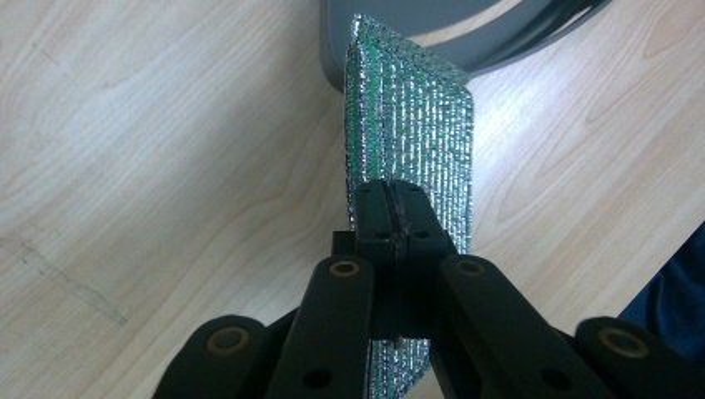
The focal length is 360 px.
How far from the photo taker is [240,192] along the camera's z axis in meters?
0.21

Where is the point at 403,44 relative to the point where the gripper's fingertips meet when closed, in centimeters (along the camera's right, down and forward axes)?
(1.0, -6.6, 2.3)

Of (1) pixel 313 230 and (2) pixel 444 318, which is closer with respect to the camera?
(2) pixel 444 318

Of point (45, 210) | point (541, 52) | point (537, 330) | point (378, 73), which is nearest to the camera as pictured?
point (537, 330)

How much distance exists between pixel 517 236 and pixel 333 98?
0.15 meters

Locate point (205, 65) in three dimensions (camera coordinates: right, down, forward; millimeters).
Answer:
(-83, -76, 202)

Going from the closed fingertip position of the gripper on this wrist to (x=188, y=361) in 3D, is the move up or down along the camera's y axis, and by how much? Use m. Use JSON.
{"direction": "down", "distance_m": 0.017}

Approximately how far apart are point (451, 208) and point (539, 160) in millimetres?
112

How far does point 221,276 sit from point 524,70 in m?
0.23

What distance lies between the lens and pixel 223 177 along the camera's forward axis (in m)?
0.21

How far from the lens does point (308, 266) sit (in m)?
0.23

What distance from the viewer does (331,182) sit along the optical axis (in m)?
0.22

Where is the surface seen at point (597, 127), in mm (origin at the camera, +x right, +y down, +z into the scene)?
(165, -49, 242)

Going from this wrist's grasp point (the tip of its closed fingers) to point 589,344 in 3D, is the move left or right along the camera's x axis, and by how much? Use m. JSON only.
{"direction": "right", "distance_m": 0.028}

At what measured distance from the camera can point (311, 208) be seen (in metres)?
0.22

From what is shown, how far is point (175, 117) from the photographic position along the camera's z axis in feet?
0.67

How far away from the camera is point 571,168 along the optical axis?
0.24 meters

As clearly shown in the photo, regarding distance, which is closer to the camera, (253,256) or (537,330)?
(537,330)

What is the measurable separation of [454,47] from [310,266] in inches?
6.38

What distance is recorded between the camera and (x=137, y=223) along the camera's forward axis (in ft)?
0.68

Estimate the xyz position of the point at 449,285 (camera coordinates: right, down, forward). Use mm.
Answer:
(19, 17, 70)

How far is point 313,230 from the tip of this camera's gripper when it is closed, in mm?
116

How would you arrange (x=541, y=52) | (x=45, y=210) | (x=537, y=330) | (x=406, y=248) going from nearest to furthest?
1. (x=537, y=330)
2. (x=406, y=248)
3. (x=45, y=210)
4. (x=541, y=52)

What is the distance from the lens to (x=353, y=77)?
11.6 cm

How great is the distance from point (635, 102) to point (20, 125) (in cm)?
37.6

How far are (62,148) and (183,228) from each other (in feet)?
0.25
